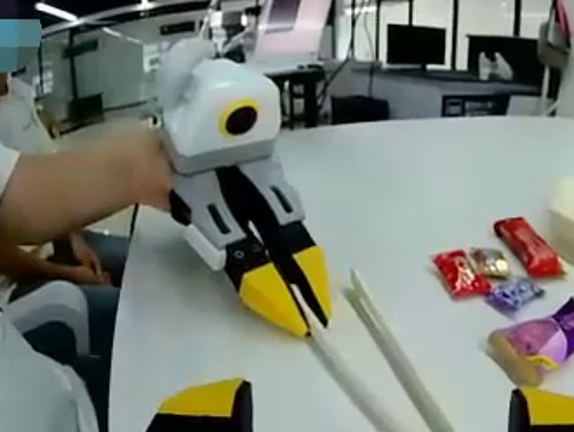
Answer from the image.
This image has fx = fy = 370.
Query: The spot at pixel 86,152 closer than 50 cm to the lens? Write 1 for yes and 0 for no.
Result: 1
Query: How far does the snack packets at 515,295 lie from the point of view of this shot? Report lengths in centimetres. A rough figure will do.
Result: The camera is 20 cm from the snack packets at 515,295.
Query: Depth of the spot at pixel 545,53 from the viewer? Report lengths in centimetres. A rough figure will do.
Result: The camera is 213 cm from the spot at pixel 545,53.
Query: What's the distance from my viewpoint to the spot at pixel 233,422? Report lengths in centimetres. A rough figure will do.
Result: Close to 9 cm.
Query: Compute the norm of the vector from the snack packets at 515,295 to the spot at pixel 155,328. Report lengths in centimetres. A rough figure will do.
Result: Best guess: 24 cm.
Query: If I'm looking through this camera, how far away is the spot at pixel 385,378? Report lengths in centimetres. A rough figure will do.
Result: It's about 17 cm away.
